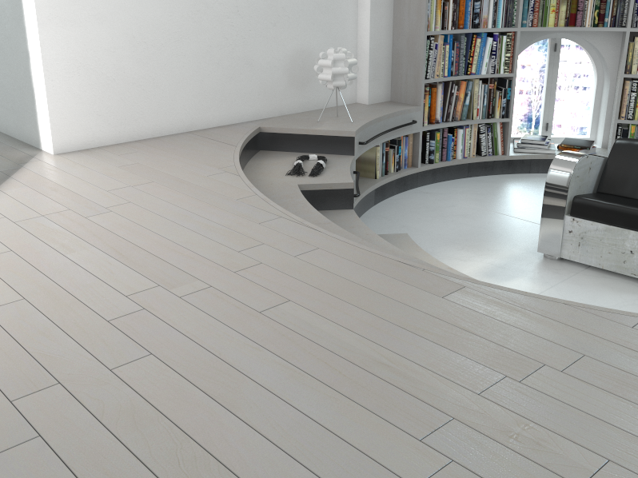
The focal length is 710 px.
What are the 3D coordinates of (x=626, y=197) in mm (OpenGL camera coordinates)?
(1942, 261, -4481)

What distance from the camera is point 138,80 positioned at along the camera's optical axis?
451cm

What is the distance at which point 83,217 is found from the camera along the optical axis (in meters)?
3.18

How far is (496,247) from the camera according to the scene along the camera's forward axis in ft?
15.5

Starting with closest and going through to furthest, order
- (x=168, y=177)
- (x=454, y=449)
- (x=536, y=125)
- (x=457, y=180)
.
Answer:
(x=454, y=449) → (x=168, y=177) → (x=457, y=180) → (x=536, y=125)

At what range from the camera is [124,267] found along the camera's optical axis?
2.66m

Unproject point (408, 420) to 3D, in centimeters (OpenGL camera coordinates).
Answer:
(22, -45, -176)

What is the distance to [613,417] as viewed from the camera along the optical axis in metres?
1.78

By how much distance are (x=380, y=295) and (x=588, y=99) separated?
2314 centimetres

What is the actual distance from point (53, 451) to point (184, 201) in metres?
1.88

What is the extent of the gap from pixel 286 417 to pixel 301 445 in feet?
0.38

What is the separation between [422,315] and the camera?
2291 mm

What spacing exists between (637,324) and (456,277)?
0.61m

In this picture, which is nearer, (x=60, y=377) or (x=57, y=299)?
(x=60, y=377)

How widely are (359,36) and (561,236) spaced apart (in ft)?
7.85

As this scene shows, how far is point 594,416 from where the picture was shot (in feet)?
5.85

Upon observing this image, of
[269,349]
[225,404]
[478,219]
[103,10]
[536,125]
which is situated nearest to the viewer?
[225,404]

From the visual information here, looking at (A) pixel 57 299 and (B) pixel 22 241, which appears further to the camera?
(B) pixel 22 241

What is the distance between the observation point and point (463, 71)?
5.94 metres

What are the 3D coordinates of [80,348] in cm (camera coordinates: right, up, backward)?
(-70, -32, -210)

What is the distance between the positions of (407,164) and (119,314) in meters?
4.00

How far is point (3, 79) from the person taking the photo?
459 cm

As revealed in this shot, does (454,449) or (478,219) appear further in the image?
(478,219)
